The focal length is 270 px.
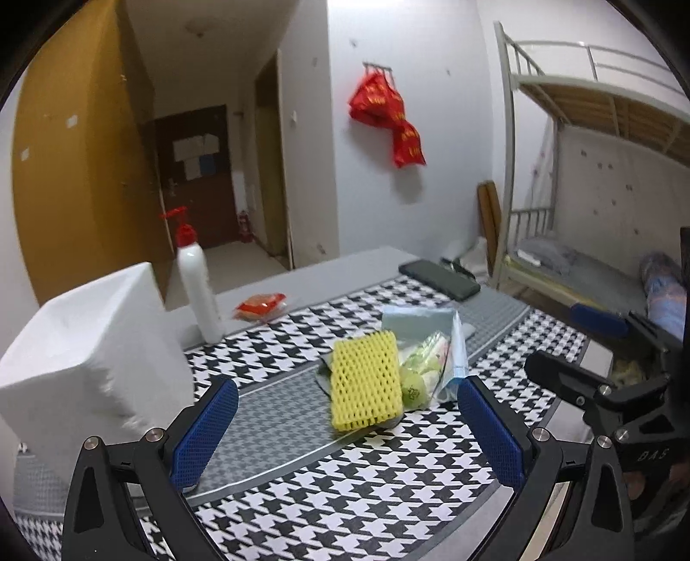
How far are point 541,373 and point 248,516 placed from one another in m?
0.233

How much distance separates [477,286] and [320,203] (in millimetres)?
1273

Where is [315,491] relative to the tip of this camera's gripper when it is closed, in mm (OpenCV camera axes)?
(-26, 125, 49)

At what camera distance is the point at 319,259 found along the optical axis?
1.783m

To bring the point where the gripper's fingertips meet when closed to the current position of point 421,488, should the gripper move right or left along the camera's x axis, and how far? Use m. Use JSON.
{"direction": "right", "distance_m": 0.062}

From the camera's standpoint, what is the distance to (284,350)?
0.347 m

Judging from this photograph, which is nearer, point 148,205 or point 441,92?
point 441,92

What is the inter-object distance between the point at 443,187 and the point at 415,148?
1.550 ft

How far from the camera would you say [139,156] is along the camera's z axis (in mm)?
1648

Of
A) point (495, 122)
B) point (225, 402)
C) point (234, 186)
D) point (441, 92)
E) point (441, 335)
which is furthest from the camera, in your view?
point (234, 186)

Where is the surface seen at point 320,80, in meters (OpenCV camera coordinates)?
(-0.148, -1.215, 1.089)

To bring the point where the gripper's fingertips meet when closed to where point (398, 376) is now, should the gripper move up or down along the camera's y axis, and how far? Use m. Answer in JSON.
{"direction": "down", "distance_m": 0.037}

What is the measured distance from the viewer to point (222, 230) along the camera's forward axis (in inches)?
134.87

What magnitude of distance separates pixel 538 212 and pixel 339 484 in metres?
1.921

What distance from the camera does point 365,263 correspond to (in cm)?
59.1

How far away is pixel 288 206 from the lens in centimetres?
202.4

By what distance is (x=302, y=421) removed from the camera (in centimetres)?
24.7

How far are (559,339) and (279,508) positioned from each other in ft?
1.421

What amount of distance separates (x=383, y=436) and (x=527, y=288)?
186.1 cm

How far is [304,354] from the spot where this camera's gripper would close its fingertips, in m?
0.217

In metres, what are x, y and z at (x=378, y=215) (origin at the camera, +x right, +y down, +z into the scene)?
(0.190, -0.508, 1.523)

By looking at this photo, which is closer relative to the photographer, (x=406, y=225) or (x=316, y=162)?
(x=316, y=162)

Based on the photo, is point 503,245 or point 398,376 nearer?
point 398,376

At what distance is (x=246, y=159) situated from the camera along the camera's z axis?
285.8 cm

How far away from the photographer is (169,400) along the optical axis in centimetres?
18.7

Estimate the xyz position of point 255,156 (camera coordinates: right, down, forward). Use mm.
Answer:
(-1011, -1587, 2491)

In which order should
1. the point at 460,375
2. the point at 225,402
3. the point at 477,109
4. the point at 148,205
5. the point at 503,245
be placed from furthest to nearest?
the point at 148,205 > the point at 477,109 > the point at 503,245 > the point at 460,375 > the point at 225,402
